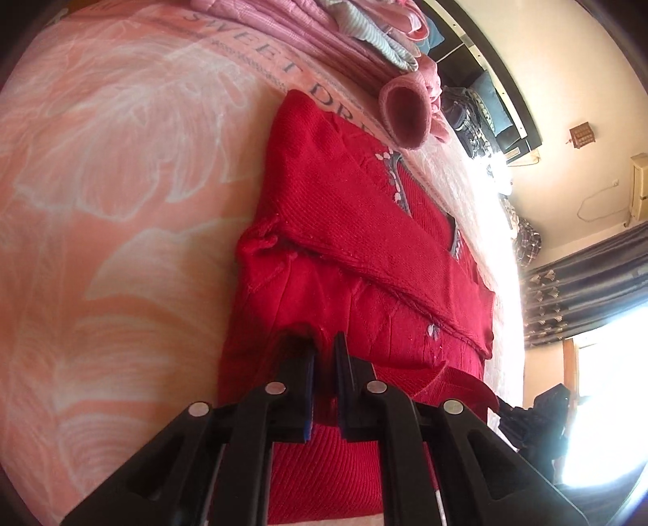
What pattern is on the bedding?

Pale floral or leaf shapes

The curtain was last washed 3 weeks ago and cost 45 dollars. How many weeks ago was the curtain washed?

The curtain was washed 3 weeks ago.

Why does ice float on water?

Ice floats because it is less dense than liquid water.

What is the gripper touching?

The gripper's jaws are at the red knit garment.

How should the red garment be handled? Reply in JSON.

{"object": "red garment", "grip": "gentle pinch on the fabric", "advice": "lift slowly and avoid snagging the knit"}

What is the depth value of the pink flowered blanket at (121, 202)?

Around 0.094 metres.

how far is it the pink flowered blanket at (121, 202) to the small red knit sweater at (344, 226)

Around 0.155 metres.

Find the depth of the small red knit sweater at (344, 226).

Around 0.188 metres.

